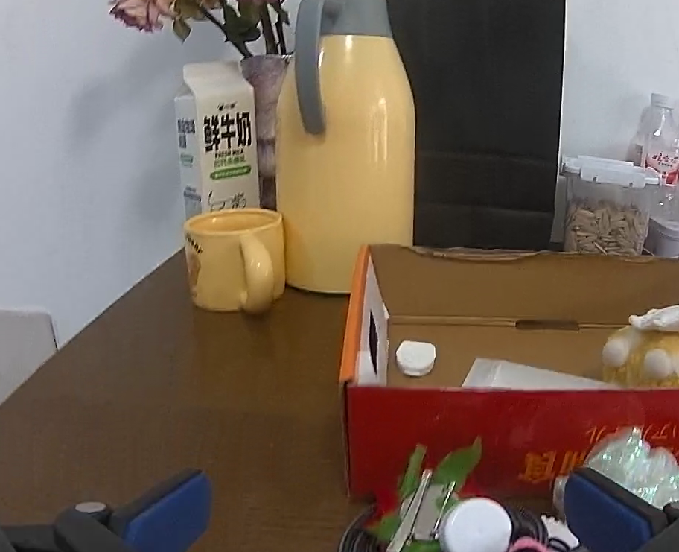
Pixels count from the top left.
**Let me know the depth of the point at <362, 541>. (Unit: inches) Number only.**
9.0

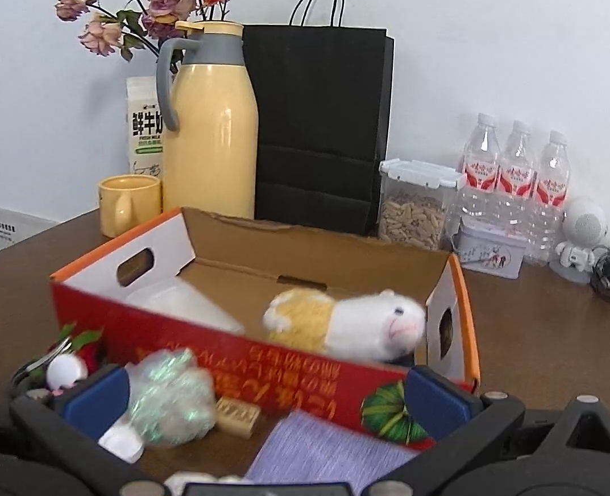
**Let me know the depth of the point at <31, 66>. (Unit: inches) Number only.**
36.1

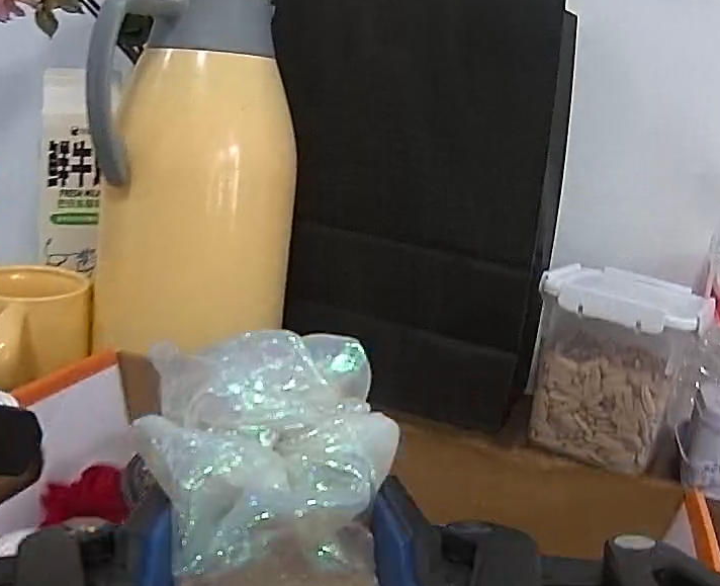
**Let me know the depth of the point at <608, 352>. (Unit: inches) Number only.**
19.9

